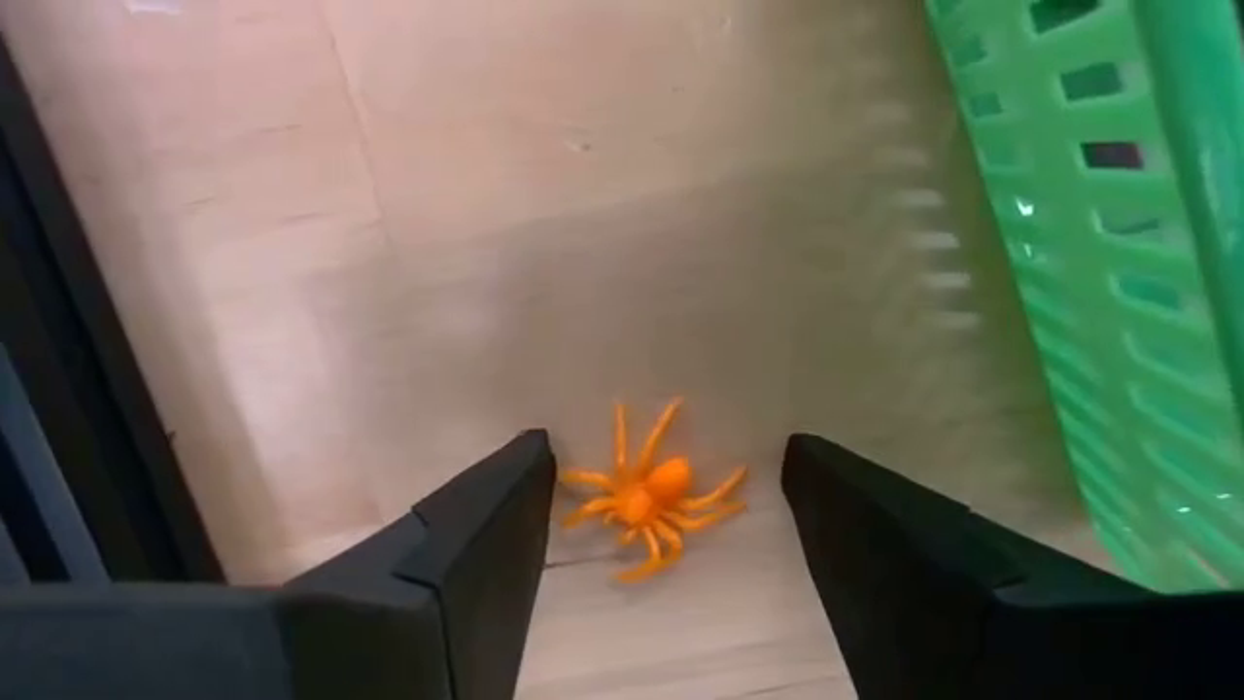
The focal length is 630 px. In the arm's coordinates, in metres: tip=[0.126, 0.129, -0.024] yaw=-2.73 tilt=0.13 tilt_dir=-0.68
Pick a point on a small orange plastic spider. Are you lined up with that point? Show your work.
Small orange plastic spider: pixel (648, 494)
Where the gripper would land: (684, 465)
Error right in the picture ≈ -0.006 m
Error up in the picture ≈ -0.001 m
Picture right, in the arm's axes = (cos(yaw), sin(yaw)) = (cos(-2.73), sin(-2.73)) = (-0.916, -0.400)
Picture up, in the arm's axes = (-sin(yaw), cos(yaw)) = (0.400, -0.916)
Move = error right × picture right + error up × picture up = -0.006 × (-0.916, -0.400) + (-0.001) × (0.400, -0.916) = (0.005, 0.003) m
New position = tip + move = (0.126, 0.129) + (0.005, 0.003) = (0.131, 0.132) m
Distance to move = √(0.005² + 0.003²) = 0.006 m
Lined up (within 0.02 m)? 0.006 < 0.02, so yes
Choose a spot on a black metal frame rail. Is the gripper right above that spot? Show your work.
Black metal frame rail: pixel (88, 370)
Where the gripper would land: (684, 465)
Error right in the picture ≈ -0.093 m
Error up in the picture ≈ 0.020 m
Picture right, in the arm's axes = (cos(yaw), sin(yaw)) = (cos(-2.73), sin(-2.73)) = (-0.916, -0.400)
Picture up, in the arm's axes = (-sin(yaw), cos(yaw)) = (0.400, -0.916)
Move = error right × picture right + error up × picture up = -0.093 × (-0.916, -0.400) + 0.020 × (0.400, -0.916) = (0.093, 0.019) m
New position = tip + move = (0.126, 0.129) + (0.093, 0.019) = (0.219, 0.148) m
Distance to move = √(0.093² + 0.019²) = 0.095 m
Lined up (within 0.02 m)? 0.095 ≥ 0.02, so no
